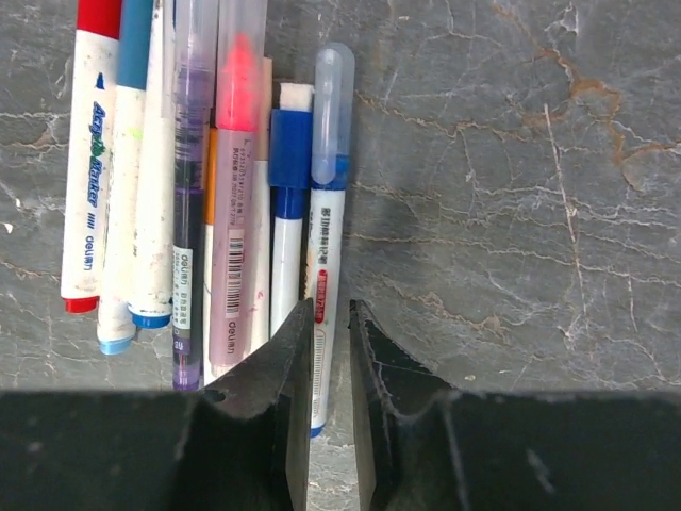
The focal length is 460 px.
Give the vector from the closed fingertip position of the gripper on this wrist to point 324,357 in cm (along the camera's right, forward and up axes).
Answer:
(-0.3, 1.2, -1.8)

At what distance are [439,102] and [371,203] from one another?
0.039 metres

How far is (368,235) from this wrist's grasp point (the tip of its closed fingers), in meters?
0.028

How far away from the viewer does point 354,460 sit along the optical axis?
0.597ft

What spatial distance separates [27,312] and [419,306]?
0.147 meters

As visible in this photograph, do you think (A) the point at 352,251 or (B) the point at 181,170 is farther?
(A) the point at 352,251

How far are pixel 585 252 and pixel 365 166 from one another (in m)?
0.080

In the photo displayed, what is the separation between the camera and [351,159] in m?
0.152

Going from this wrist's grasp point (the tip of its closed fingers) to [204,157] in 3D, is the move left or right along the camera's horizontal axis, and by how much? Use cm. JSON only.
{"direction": "left", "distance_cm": 3.8}

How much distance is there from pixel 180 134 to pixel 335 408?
0.368 ft

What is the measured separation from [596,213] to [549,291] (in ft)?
0.099

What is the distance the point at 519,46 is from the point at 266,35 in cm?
7.8

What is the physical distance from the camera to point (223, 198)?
0.446ft

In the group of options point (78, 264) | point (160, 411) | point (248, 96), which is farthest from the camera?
point (78, 264)

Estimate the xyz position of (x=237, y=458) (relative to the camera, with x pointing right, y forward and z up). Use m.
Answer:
(-0.011, 0.050, -0.022)

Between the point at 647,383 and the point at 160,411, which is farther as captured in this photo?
the point at 647,383

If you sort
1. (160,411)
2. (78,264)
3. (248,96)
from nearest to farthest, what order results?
(160,411), (248,96), (78,264)

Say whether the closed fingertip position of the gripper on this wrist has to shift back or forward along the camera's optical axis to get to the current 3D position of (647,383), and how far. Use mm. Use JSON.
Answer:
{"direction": "forward", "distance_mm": 18}

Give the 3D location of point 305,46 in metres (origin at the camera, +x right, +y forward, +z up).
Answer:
(-0.011, 0.143, 0.065)

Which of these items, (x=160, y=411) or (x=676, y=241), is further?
(x=676, y=241)

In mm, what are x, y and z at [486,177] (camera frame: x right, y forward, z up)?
(48, 151, 26)

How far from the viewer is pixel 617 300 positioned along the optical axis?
0.160 metres

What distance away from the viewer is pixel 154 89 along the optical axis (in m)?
0.136

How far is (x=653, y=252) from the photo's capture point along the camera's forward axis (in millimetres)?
155

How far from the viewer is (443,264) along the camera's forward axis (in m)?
0.159

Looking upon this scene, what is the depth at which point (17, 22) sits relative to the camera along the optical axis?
145 mm

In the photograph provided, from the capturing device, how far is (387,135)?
149 millimetres
